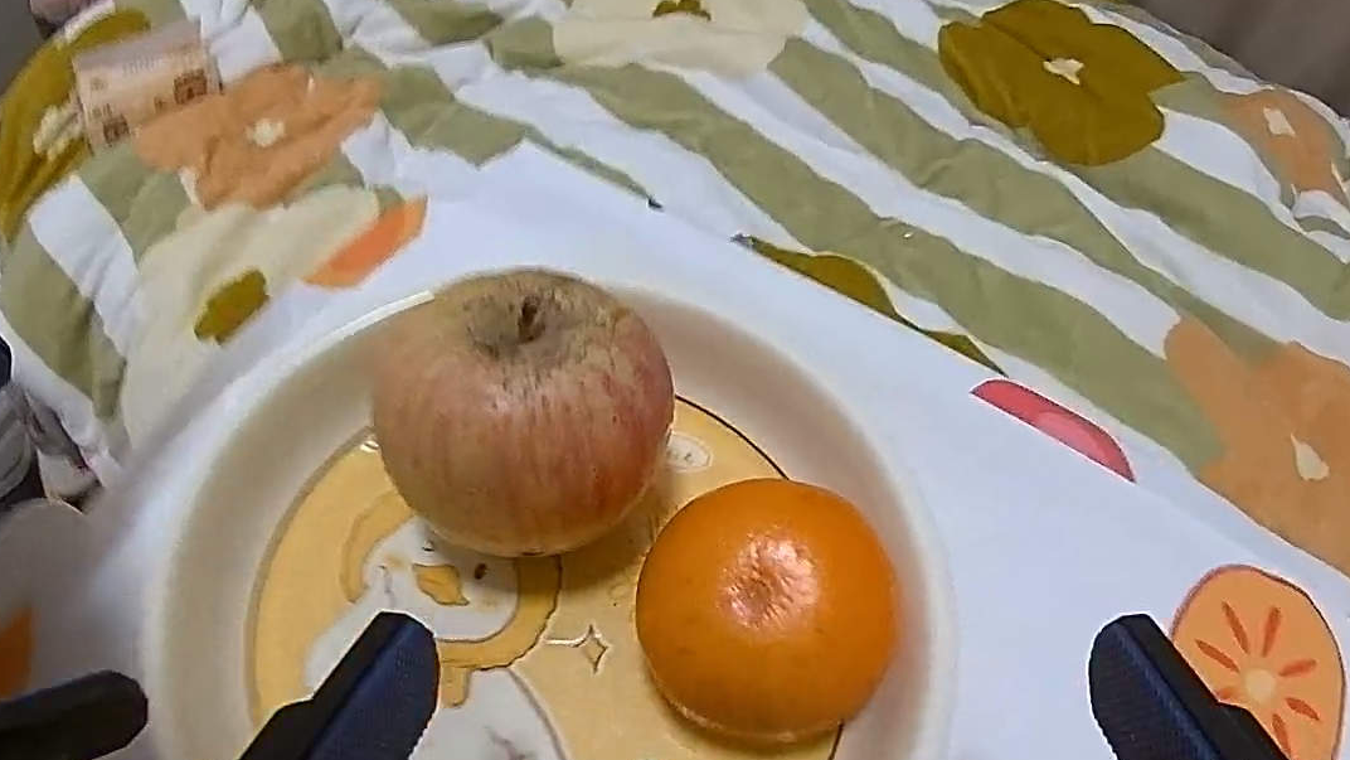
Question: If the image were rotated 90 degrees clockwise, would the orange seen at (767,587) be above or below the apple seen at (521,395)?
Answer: Below

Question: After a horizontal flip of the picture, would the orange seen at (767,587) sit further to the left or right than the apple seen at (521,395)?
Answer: Left

